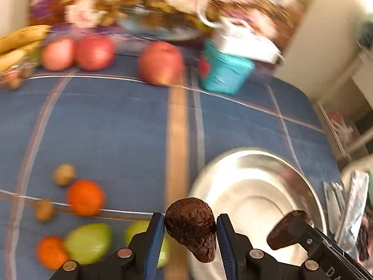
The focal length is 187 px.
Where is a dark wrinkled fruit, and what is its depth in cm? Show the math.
Location: (192, 233)
Endpoints: (181, 245), (212, 210)
Apparent size = √((212 − 181)² + (245 − 210)²) = 47 px
Actual size ≈ 3.0 cm
Depth = focal length × actual size ÷ apparent size = 187 × 3.0 ÷ 47 = 11.9 cm
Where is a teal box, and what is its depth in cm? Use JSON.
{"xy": [226, 73], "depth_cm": 28.9}
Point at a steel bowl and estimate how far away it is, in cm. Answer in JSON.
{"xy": [261, 167], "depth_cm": 26.2}
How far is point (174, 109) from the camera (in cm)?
27.4
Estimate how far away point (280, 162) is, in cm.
25.8
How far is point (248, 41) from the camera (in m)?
0.242
